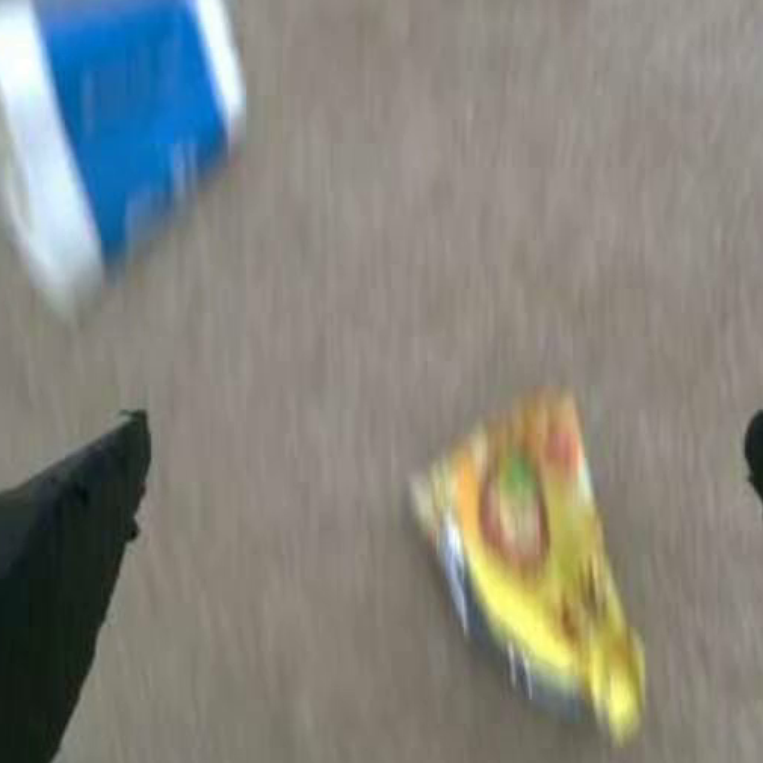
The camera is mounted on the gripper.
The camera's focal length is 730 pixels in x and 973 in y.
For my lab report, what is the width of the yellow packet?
That'd be about 61 millimetres.

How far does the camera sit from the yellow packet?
299 millimetres, roughly.

